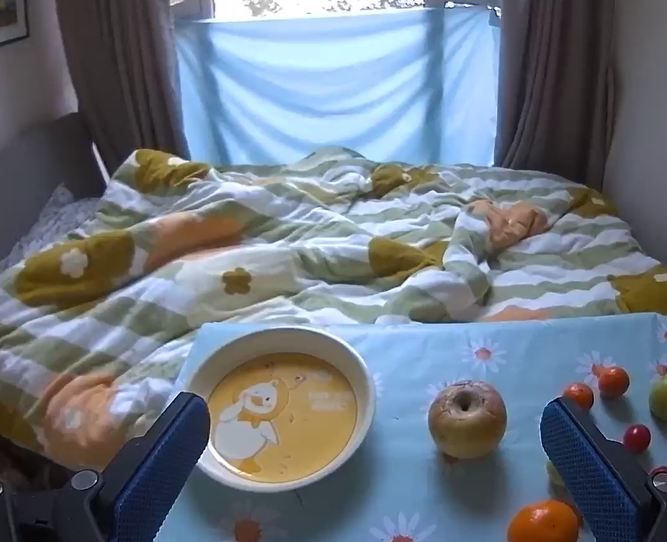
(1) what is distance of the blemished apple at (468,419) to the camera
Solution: Looks like 11.7 in.
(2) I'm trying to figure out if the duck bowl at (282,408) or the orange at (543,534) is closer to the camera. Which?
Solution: Should be the orange.
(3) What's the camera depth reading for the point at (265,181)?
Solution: I'd say 43.4 in.
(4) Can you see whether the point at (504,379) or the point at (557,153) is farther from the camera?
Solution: The point at (557,153), by depth.
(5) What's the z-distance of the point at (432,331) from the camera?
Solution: 18.4 in or so.
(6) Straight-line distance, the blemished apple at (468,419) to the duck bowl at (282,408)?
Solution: Looks like 7.5 in.
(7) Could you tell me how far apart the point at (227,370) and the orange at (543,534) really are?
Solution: Looks like 14.1 in.
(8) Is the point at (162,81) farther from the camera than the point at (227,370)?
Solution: yes
